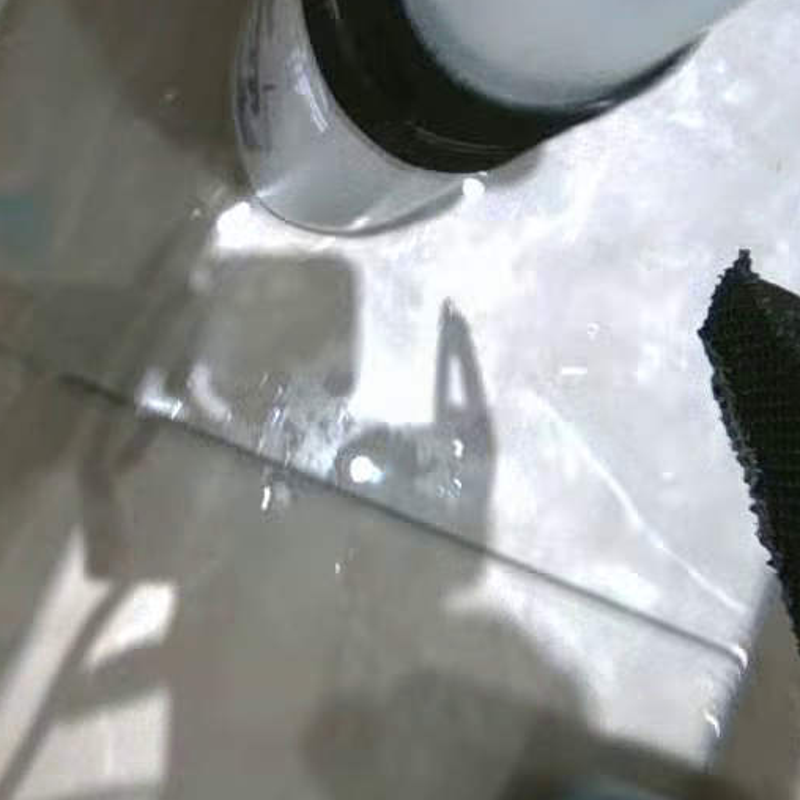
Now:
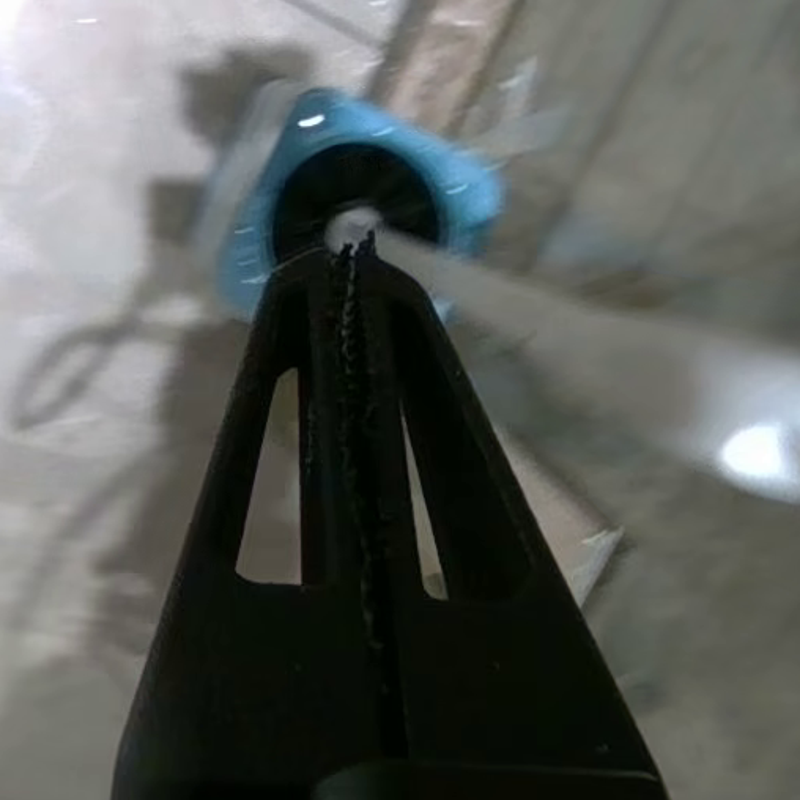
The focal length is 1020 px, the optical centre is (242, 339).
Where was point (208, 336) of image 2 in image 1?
out of view
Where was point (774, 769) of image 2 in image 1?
out of view
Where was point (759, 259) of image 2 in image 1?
out of view
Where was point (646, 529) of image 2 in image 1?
out of view
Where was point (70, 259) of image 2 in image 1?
out of view
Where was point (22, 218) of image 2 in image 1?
out of view
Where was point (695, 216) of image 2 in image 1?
out of view
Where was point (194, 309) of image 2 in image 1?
out of view
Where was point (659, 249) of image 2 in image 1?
out of view
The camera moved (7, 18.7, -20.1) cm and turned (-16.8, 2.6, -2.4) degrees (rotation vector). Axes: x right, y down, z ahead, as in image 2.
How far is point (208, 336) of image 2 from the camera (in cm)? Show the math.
Match in image 1: out of view, so can't triangulate
Depth by eye ≈ 61.1 cm
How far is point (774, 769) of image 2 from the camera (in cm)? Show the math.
Match in image 1: out of view, so can't triangulate
Depth by eye ≈ 73.3 cm
